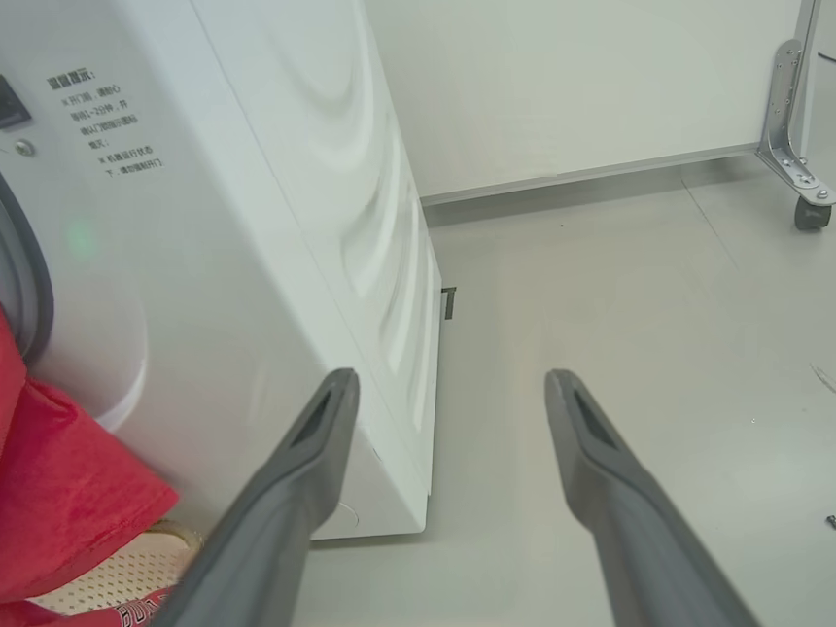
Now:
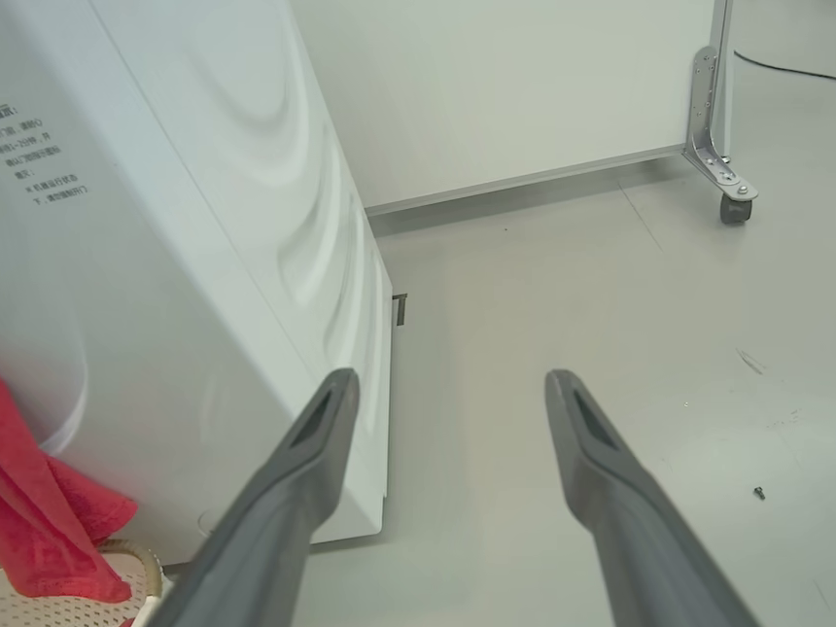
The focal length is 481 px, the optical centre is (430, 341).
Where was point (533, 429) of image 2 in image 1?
hidden
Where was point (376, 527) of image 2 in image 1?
[420, 525]
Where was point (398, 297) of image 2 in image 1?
[447, 291]
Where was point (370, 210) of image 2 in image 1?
[426, 200]
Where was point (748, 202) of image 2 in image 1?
[827, 208]
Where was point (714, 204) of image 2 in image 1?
[789, 208]
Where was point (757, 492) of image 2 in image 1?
[830, 521]
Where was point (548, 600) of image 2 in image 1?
[596, 617]
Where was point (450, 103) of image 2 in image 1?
[513, 92]
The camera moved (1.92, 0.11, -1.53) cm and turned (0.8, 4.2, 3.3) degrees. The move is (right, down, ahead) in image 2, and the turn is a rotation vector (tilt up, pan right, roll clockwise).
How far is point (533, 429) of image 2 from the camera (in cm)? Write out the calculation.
Match in image 1: hidden, so can't triangulate
Depth by eye ≈ 55.9 cm
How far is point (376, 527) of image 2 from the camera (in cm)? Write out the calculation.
Match in image 1: (420, 525)
Lens distortion: small
Corrected for the turn = (420, 525) rotated by (-0.8, -4.2, -3.3) degrees = (395, 535)
Parallax in x = 395 − 376 = 19 px
Pixels from centre = 395 − 430 = -35 px
Depth = (focal length × move right − pixels from centre × move ahead) / parallax = (481 × 1.92 − (-35) × (-1.53)) / 19 = (923.52 − 53.55) / 19 = 869.97 / 19 = 45.8 cm
